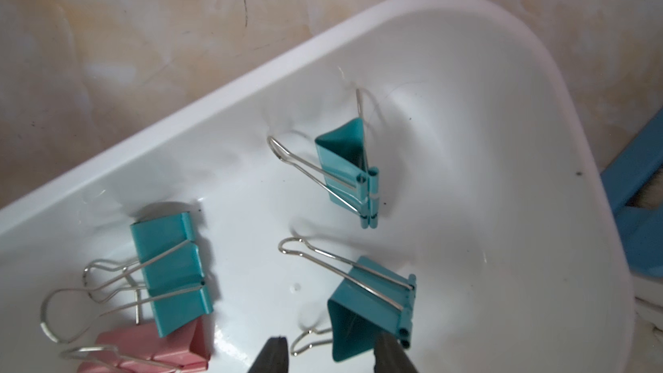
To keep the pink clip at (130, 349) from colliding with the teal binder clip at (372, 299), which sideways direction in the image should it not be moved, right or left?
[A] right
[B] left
[A]
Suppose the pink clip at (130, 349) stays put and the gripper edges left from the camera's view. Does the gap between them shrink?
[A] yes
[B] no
[A]
